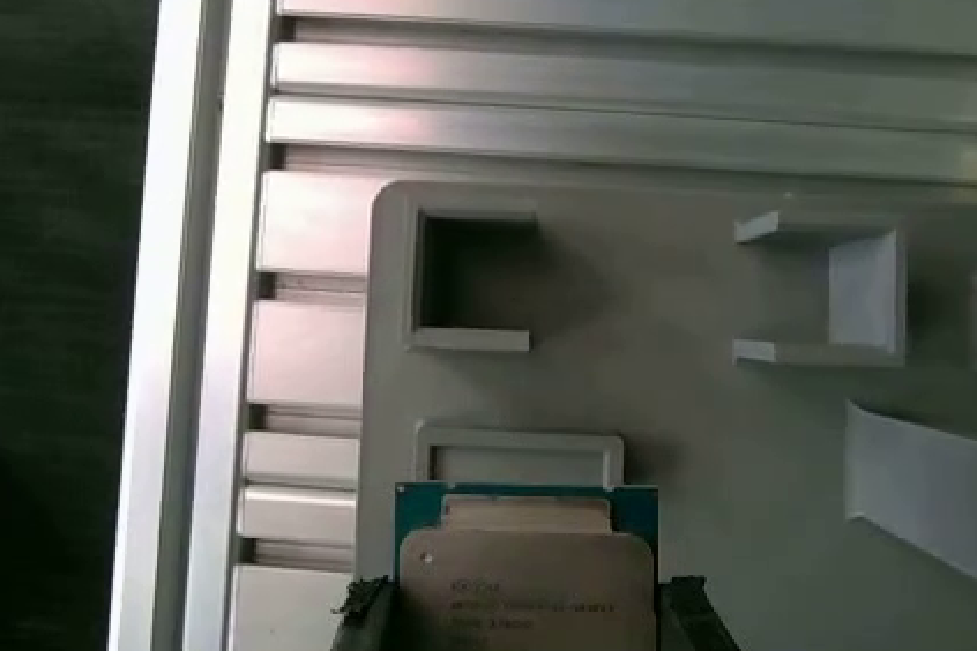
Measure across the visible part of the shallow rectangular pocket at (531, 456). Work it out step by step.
True size ≈ 5.7 cm
Opposite edges: (415, 450), (623, 461)
Apparent size = √((623 - 415)² + (461 - 450)²) = 208 px
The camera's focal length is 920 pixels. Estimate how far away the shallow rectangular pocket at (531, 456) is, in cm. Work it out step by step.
Distance = focal length · true size / apparent size = 920 · 5.7 / 208 = 25.2 cm
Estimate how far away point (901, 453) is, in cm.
23.4
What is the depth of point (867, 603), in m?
0.261
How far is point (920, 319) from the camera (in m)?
0.266
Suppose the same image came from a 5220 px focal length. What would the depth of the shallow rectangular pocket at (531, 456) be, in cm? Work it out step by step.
Distance = focal length · true size / apparent size = 5220 · 5.7 / 208 = 143.0 cm
